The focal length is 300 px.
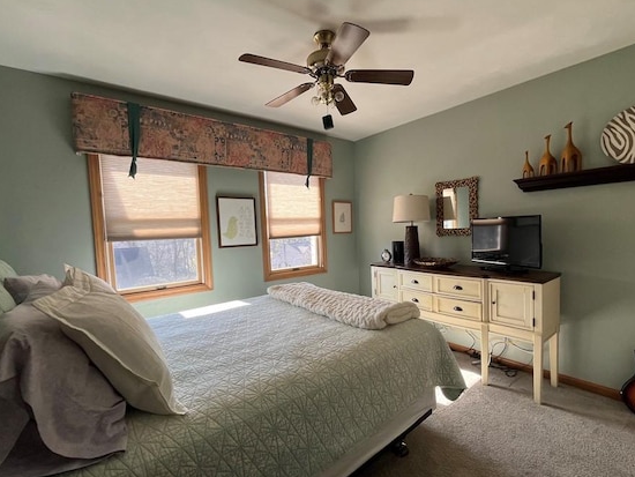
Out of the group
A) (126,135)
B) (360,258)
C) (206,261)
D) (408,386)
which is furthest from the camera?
(360,258)

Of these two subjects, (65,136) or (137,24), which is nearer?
(137,24)

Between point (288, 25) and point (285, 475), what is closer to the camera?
point (285, 475)

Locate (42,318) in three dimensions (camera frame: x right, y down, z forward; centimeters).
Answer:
(-81, 24, 93)

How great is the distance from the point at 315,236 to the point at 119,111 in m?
2.34

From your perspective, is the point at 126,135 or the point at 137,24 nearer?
the point at 137,24

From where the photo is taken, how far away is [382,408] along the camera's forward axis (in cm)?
141

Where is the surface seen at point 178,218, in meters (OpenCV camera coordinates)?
(-1.33, -0.18, 2.98)

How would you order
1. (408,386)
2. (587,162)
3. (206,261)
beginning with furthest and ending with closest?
1. (206,261)
2. (587,162)
3. (408,386)

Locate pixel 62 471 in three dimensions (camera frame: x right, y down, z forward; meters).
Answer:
(-0.65, 0.60, 0.78)

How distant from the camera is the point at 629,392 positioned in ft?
6.41

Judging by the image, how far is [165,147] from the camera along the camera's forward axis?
2.79m

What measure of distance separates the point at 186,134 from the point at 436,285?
272cm

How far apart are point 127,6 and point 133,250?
1.87 m

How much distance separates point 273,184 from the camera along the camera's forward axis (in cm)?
360

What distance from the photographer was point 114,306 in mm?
1074

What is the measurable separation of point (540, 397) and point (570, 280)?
3.21 ft

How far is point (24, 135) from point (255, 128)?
1819 millimetres

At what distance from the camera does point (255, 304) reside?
2406 mm

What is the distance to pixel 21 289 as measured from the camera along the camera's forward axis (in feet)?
4.50

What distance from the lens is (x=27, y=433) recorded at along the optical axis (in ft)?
2.61

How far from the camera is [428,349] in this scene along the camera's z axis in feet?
5.58

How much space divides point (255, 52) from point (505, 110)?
2229 mm
